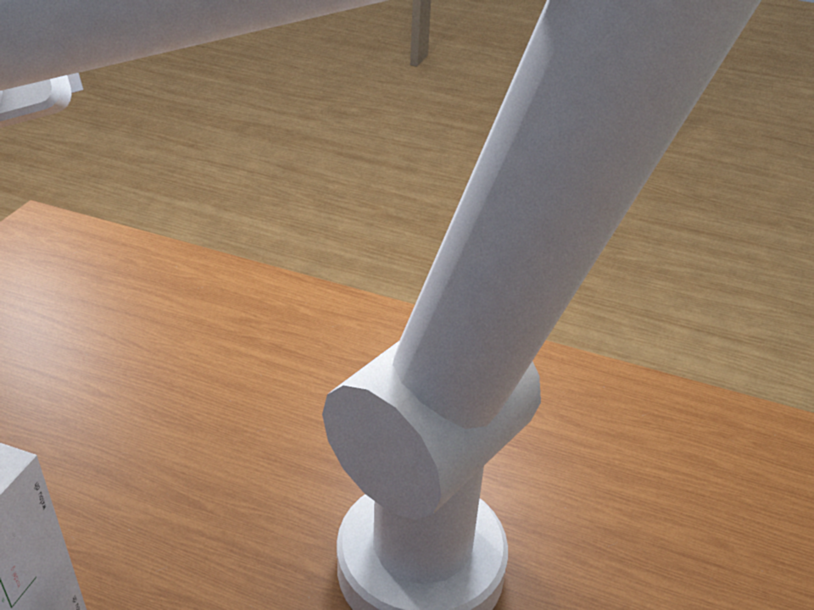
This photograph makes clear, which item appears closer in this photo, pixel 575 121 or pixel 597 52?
pixel 597 52

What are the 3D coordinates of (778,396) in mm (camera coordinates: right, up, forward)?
(874, -214, 2121)

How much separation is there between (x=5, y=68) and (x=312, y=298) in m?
0.49

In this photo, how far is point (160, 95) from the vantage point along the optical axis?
10.575 ft

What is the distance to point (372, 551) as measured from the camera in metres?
0.66

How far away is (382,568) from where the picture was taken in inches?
25.60

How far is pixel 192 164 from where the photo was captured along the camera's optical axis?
112.29 inches

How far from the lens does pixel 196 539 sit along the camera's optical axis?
0.71 meters

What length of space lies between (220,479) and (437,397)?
12.12 inches

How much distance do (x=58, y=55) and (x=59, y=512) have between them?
405 mm

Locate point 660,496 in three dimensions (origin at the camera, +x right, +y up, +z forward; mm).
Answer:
(212, -160, 757)

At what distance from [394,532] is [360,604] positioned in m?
0.07

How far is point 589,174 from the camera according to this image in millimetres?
381

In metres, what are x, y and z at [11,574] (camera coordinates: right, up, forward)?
(-0.241, -0.165, 0.550)

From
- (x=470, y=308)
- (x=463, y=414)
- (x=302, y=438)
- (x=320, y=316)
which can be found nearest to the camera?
(x=470, y=308)

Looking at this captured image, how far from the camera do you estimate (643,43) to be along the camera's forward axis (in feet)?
1.09

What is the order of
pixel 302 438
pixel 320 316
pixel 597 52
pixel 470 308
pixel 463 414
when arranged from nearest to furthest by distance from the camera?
pixel 597 52 → pixel 470 308 → pixel 463 414 → pixel 302 438 → pixel 320 316

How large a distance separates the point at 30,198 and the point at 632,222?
5.844ft

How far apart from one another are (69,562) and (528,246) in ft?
1.30

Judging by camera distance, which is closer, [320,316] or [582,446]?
[582,446]

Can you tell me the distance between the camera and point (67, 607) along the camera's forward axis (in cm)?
62.2

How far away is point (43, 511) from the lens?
1.858 feet

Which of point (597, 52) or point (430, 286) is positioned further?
point (430, 286)
